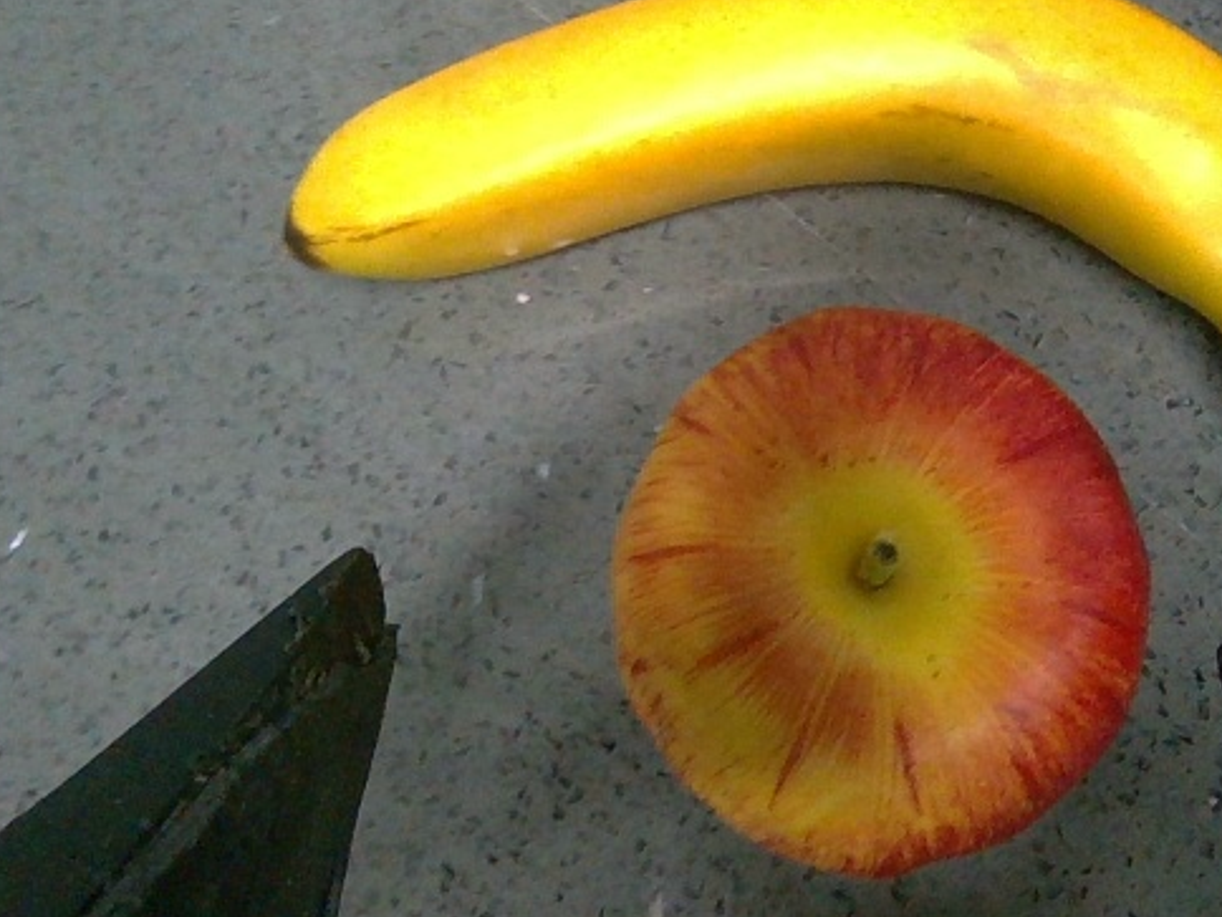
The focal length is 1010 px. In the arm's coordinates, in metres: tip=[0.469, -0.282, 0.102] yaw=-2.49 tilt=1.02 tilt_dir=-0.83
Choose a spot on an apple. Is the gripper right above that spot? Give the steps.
Apple: pixel (882, 562)
Spot straight below the gripper: (785, 583)
Gap right in the picture ≈ 0.010 m
Gap up in the picture ≈ 0.002 m
Picture right, in the arm's axes = (cos(yaw), sin(yaw)) = (cos(-2.49), sin(-2.49)) = (-0.795, -0.606)
Picture up, in the arm's axes = (-sin(yaw), cos(yaw)) = (0.606, -0.795)
Move = gap right × picture right + gap up × picture up = 0.010 × (-0.795, -0.606) + 0.002 × (0.606, -0.795) = (-0.007, -0.008) m
Goal = tip + move = (0.469, -0.282) + (-0.007, -0.008) = (0.462, -0.290) m
Distance to move = √((-0.007)² + (-0.008)²) = 0.011 m
Lined up (within 0.02 m)? 0.011 < 0.02, so yes
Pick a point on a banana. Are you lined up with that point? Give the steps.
Banana: pixel (1011, 82)
Spot straight below the gripper: (785, 583)
Gap right in the picture ≈ 0.039 m
Gap up in the picture ≈ 0.089 m
Picture right, in the arm's axes = (cos(yaw), sin(yaw)) = (cos(-2.49), sin(-2.49)) = (-0.795, -0.606)
Picture up, in the arm's axes = (-sin(yaw), cos(yaw)) = (0.606, -0.795)
Move = gap right × picture right + gap up × picture up = 0.039 × (-0.795, -0.606) + 0.089 × (0.606, -0.795) = (0.023, -0.094) m
Goal = tip + move = (0.469, -0.282) + (0.023, -0.094) = (0.492, -0.376) m
Distance to move = √(0.023² + (-0.094)²) = 0.097 m
Lined up (within 0.02 m)? 0.097 ≥ 0.02, so no
